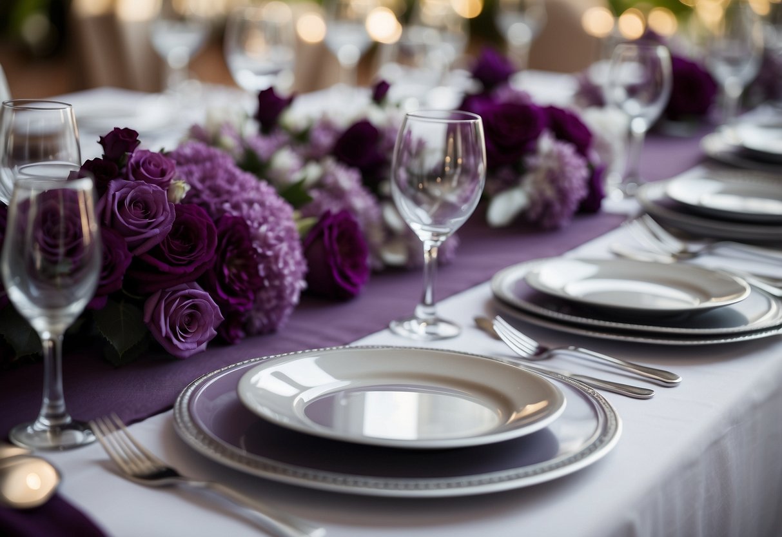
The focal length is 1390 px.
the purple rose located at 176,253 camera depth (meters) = 1.18
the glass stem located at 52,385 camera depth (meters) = 1.01
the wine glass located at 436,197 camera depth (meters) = 1.26
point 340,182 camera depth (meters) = 1.50
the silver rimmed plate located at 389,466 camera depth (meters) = 1.00
